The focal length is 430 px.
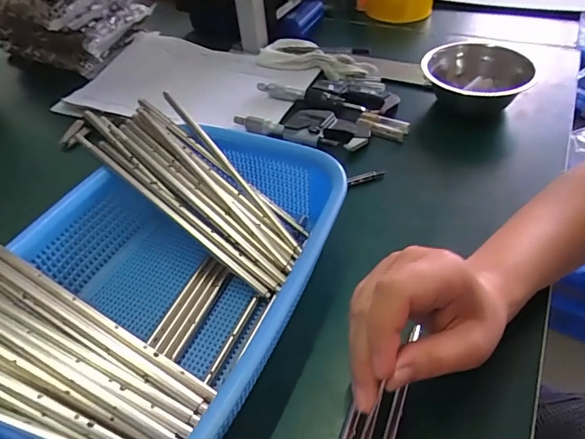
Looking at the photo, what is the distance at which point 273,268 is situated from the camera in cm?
34.0

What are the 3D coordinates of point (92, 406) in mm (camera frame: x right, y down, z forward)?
(-118, 111, 255)

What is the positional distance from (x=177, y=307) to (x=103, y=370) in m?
0.080

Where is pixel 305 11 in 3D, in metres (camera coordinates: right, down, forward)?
(0.019, -0.318, 0.649)

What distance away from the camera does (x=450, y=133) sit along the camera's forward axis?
1.624 ft

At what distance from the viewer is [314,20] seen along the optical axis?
0.673m

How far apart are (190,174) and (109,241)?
0.306ft

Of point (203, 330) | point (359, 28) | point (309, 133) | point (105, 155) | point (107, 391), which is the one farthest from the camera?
point (359, 28)

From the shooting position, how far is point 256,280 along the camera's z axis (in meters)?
0.337

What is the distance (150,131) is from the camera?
15.21 inches

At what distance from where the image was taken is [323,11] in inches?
27.24

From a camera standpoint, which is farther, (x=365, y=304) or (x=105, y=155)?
(x=105, y=155)

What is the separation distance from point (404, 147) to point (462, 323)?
0.953ft

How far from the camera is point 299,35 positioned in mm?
654

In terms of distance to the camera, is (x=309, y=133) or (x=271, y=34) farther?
(x=271, y=34)

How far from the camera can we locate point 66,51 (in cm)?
62.6

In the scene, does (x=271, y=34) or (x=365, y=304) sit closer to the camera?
(x=365, y=304)

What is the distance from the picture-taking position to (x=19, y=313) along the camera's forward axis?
276 millimetres

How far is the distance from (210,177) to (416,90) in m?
0.314

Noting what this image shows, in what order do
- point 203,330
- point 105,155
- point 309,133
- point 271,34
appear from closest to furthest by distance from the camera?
1. point 203,330
2. point 105,155
3. point 309,133
4. point 271,34

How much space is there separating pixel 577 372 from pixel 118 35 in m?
1.176

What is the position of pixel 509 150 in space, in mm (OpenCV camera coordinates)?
(254, -80, 492)

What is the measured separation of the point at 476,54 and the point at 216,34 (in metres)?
0.376
